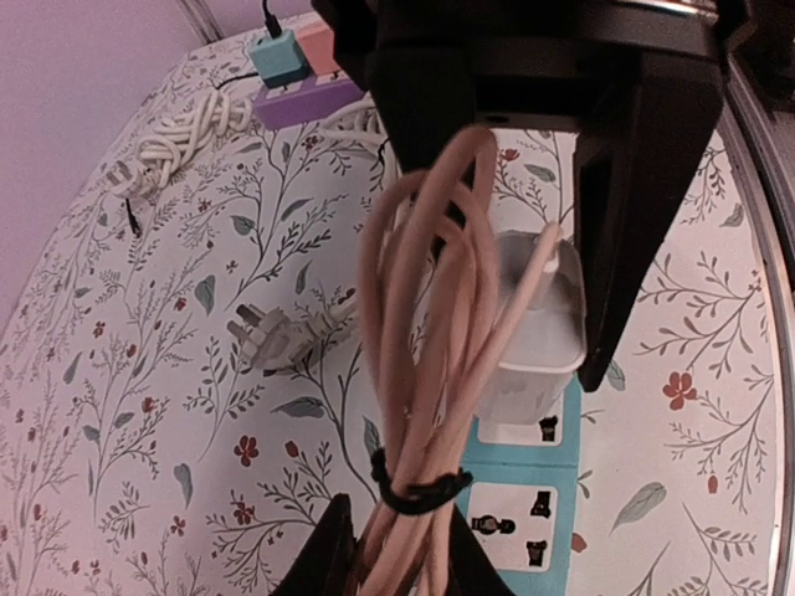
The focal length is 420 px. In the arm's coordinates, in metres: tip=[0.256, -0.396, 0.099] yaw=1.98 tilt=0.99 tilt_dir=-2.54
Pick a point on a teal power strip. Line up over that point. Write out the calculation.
Teal power strip: at (527, 512)
Where the gripper would land: (454, 512)
Offset right in the picture ≈ 0.033 m
Offset up in the picture ≈ -0.002 m
Picture right, in the arm's axes = (cos(yaw), sin(yaw)) = (cos(1.98), sin(1.98)) = (-0.398, 0.917)
Picture up, in the arm's axes = (-sin(yaw), cos(yaw)) = (-0.917, -0.398)
Move = offset right × picture right + offset up × picture up = 0.033 × (-0.398, 0.917) + (-0.002) × (-0.917, -0.398) = (-0.011, 0.031) m
Target = tip + move = (0.256, -0.396) + (-0.011, 0.031) = (0.245, -0.365) m
Length of the move = √((-0.011)² + 0.031²) = 0.033 m
Lined up before moving (within 0.02 m)? 0.033 ≥ 0.02, so no
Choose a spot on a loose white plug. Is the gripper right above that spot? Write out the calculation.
Loose white plug: at (267, 337)
Where the gripper would land: (454, 512)
Offset right in the picture ≈ -0.088 m
Offset up in the picture ≈ 0.086 m
Picture right, in the arm's axes = (cos(yaw), sin(yaw)) = (cos(1.98), sin(1.98)) = (-0.398, 0.917)
Picture up, in the arm's axes = (-sin(yaw), cos(yaw)) = (-0.917, -0.398)
Move = offset right × picture right + offset up × picture up = -0.088 × (-0.398, 0.917) + 0.086 × (-0.917, -0.398) = (-0.044, -0.115) m
Target = tip + move = (0.256, -0.396) + (-0.044, -0.115) = (0.212, -0.511) m
Length of the move = √((-0.044)² + (-0.115)²) = 0.123 m
Lined up (within 0.02 m)? 0.123 ≥ 0.02, so no
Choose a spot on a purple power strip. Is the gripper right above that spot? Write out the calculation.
Purple power strip: at (311, 99)
Where the gripper would land: (454, 512)
Offset right in the picture ≈ -0.096 m
Offset up in the picture ≈ 0.306 m
Picture right, in the arm's axes = (cos(yaw), sin(yaw)) = (cos(1.98), sin(1.98)) = (-0.398, 0.917)
Picture up, in the arm's axes = (-sin(yaw), cos(yaw)) = (-0.917, -0.398)
Move = offset right × picture right + offset up × picture up = -0.096 × (-0.398, 0.917) + 0.306 × (-0.917, -0.398) = (-0.242, -0.210) m
Target = tip + move = (0.256, -0.396) + (-0.242, -0.210) = (0.014, -0.606) m
Length of the move = √((-0.242)² + (-0.210)²) = 0.320 m
Lined up (within 0.02 m)? 0.320 ≥ 0.02, so no
